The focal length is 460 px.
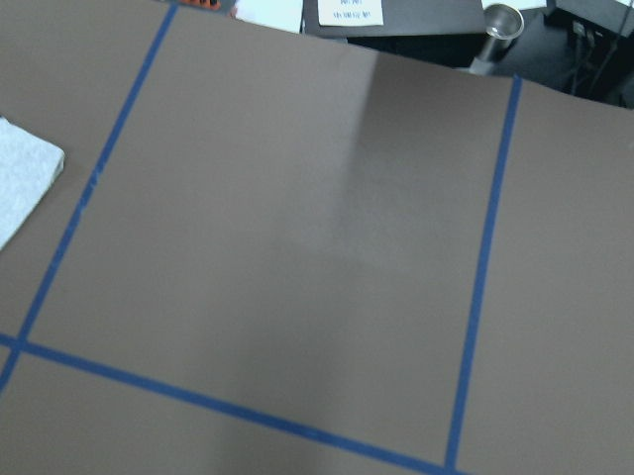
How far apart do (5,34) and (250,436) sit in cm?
53.9

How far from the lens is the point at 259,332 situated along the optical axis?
43.5cm

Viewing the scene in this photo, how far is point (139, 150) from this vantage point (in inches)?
19.25

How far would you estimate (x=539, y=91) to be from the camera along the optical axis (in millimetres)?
500

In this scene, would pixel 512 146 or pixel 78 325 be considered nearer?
pixel 78 325

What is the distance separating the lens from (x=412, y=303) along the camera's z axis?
0.437 meters

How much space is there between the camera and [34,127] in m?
0.503

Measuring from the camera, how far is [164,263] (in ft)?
1.494

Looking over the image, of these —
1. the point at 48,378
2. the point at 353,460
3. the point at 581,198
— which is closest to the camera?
the point at 353,460

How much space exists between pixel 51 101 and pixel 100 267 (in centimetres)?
20.8

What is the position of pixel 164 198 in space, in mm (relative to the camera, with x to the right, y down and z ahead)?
(-159, -39, 474)

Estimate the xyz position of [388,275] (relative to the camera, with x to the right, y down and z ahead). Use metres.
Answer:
(0.069, 0.039, 0.446)

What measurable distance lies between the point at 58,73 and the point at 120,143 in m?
0.123

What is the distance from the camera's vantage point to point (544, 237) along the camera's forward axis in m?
0.446

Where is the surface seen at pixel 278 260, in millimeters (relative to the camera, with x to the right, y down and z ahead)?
(-39, 25, 454)

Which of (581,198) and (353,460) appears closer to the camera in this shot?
(353,460)

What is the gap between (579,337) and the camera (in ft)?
1.355

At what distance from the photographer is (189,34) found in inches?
21.01

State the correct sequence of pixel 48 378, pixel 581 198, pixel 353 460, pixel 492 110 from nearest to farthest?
pixel 353 460 < pixel 48 378 < pixel 581 198 < pixel 492 110

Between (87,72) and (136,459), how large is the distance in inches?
16.25

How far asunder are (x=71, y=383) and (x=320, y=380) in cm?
23.0

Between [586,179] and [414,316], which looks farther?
[586,179]

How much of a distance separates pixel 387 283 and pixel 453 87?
231 millimetres
